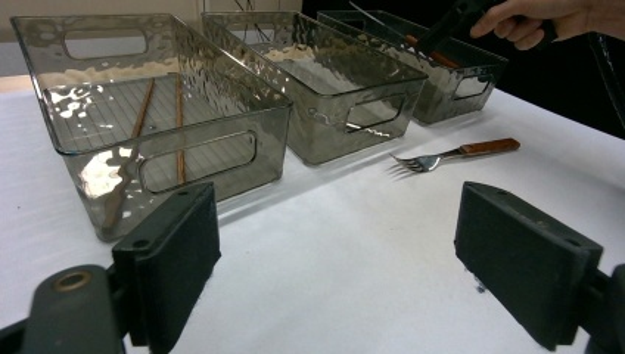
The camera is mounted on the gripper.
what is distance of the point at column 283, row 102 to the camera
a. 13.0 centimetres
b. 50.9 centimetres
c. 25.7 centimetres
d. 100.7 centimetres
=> c.
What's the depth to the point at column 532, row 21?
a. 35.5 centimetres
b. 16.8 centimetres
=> a.
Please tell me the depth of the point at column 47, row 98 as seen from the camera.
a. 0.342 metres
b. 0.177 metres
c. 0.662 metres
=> a.
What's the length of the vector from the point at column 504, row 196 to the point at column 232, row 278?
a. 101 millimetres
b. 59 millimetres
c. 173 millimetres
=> c.
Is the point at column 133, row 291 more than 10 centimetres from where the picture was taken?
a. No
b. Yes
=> a.
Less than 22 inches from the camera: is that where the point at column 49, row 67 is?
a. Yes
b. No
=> a.
